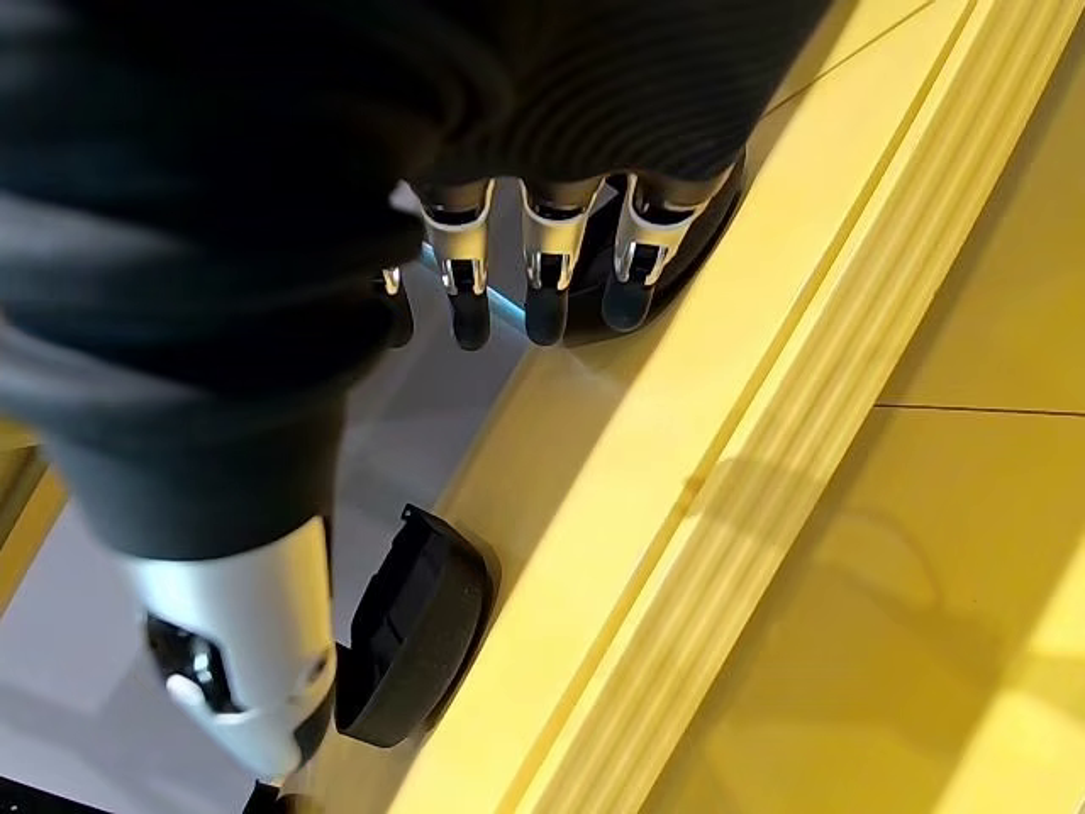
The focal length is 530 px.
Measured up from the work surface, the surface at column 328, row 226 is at 132 mm.
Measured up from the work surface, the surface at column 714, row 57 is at 106 mm.
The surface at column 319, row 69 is 138 mm above the work surface.
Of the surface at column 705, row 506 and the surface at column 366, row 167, the surface at column 705, row 506 is lower.
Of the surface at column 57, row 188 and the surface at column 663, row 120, the surface at column 57, row 188 is higher.
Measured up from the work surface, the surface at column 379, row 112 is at 134 mm.
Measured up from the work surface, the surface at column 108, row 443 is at 140 mm.
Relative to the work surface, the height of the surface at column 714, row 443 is 0 mm.
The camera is 119 mm above the work surface.
